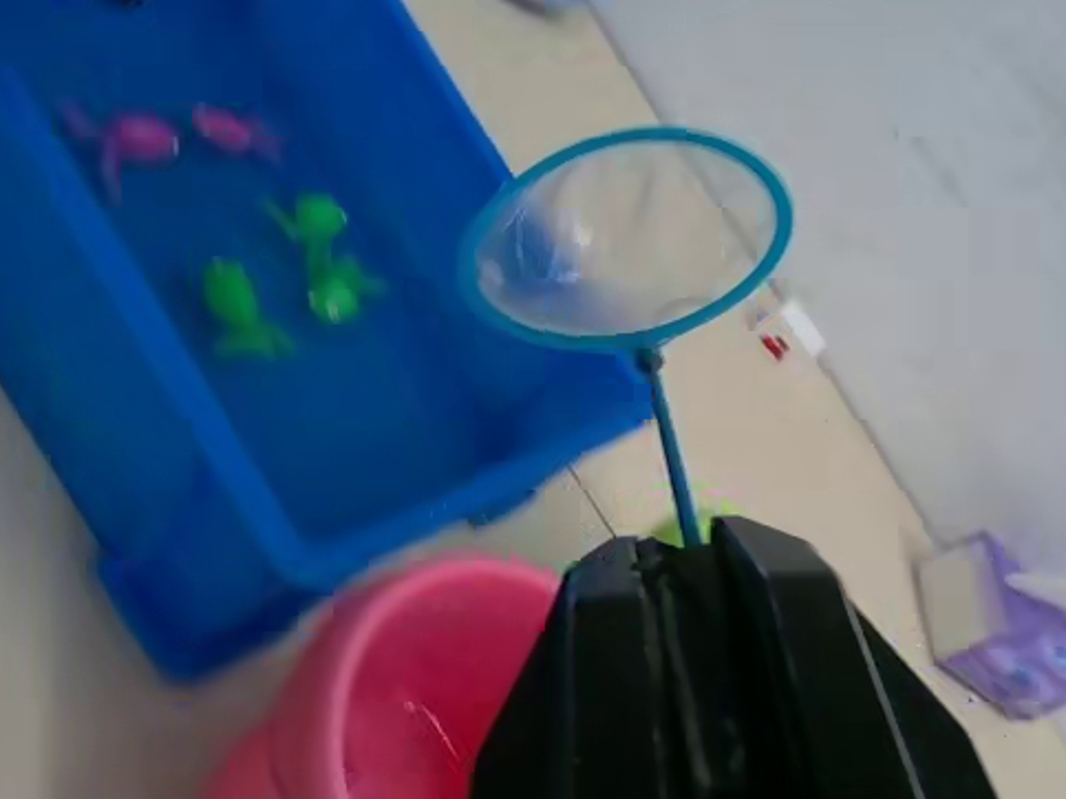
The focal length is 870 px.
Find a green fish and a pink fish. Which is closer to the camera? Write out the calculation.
Green fish: at (230, 294), depth ≈ 29.3 cm
Pink fish: at (235, 133), depth ≈ 33.3 cm
Comparison: 29.3 < 33.3
Closer: green fish
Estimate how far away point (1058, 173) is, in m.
0.593
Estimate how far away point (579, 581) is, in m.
0.075
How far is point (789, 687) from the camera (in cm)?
6.4
